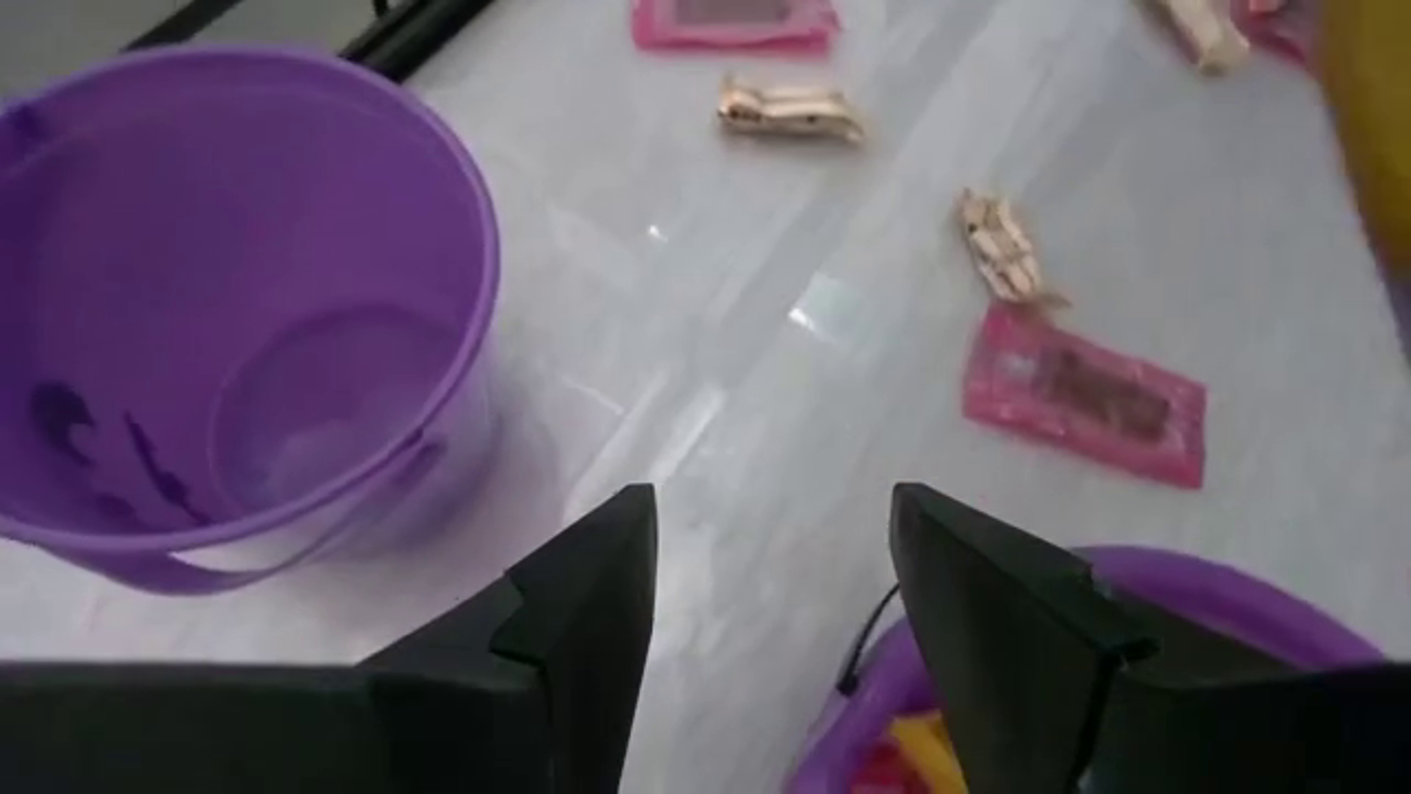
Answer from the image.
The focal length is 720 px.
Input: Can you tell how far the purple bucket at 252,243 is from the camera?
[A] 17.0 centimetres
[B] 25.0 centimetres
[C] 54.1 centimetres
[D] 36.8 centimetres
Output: B
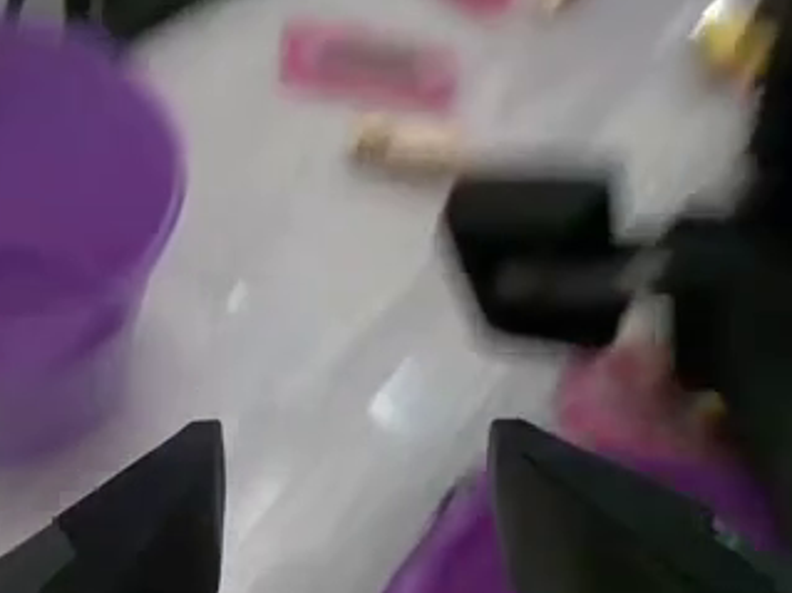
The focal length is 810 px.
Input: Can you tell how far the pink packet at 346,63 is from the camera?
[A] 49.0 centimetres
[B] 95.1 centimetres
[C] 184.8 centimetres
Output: A
